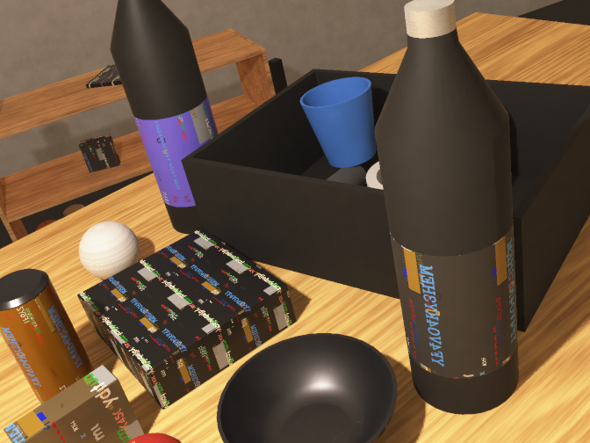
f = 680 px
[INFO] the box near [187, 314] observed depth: 63.8 cm
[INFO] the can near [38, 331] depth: 57.2 cm
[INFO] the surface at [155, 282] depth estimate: 69.3 cm
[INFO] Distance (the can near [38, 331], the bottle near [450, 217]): 35.1 cm
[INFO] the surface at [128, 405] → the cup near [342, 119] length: 38.3 cm
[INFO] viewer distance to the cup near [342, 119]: 76.8 cm
